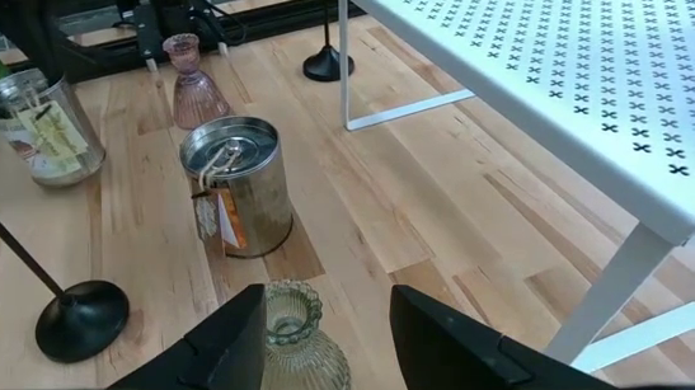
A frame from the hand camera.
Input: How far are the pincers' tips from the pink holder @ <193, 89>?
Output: 43cm from the fingertips.
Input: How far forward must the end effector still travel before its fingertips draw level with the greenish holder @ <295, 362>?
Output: Looks like 9cm.
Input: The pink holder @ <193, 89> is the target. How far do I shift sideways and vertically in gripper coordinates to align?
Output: The gripper should go 13cm to the left and 4cm up.
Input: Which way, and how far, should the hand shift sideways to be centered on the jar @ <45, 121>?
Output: I'd say 25cm to the left.
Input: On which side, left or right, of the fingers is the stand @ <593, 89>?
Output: The answer is right.
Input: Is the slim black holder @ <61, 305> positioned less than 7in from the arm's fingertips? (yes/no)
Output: no
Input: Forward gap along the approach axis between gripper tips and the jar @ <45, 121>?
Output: Close to 31cm.
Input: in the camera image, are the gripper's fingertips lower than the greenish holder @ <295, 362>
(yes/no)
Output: No.
